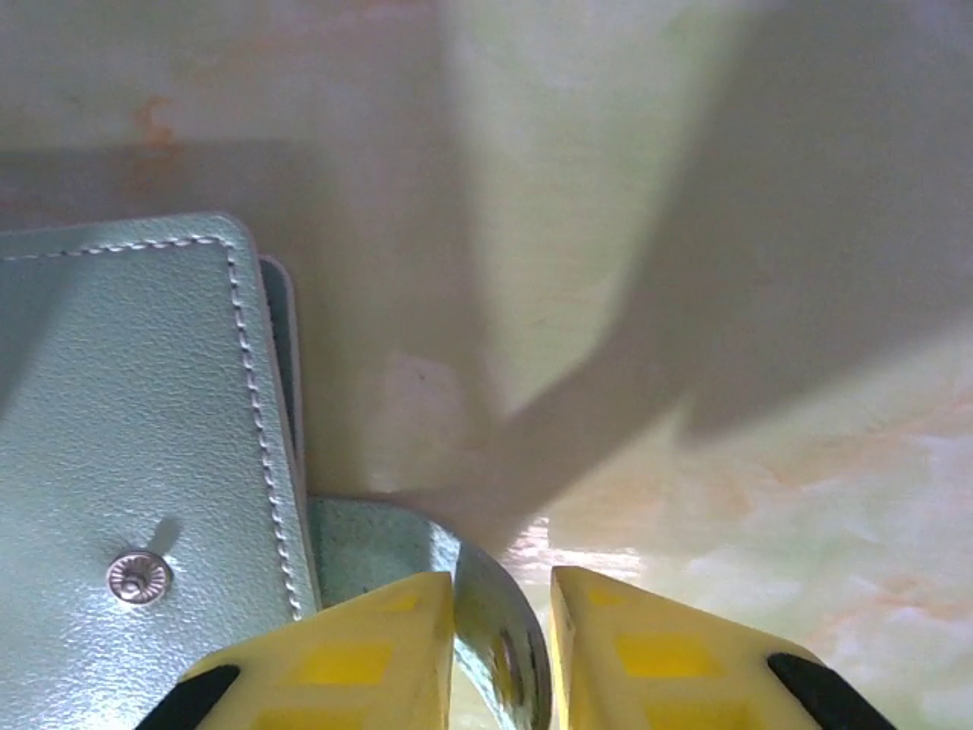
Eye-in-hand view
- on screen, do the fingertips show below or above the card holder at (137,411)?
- In the camera image, the fingertips are below the card holder at (137,411).
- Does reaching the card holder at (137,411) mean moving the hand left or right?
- Easy: left.
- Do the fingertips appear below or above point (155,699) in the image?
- The fingertips appear above point (155,699) in the image.
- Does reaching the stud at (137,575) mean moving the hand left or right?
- Easy: left.
